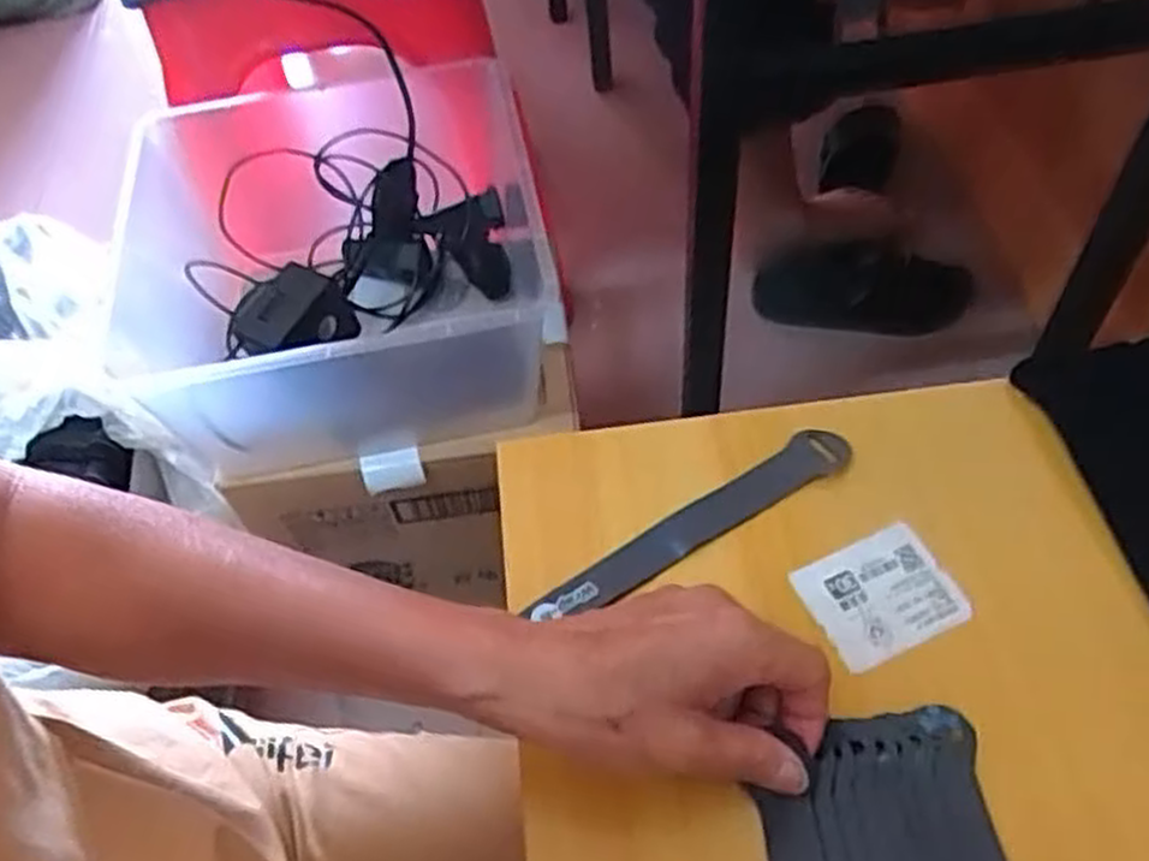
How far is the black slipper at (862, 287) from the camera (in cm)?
113.3
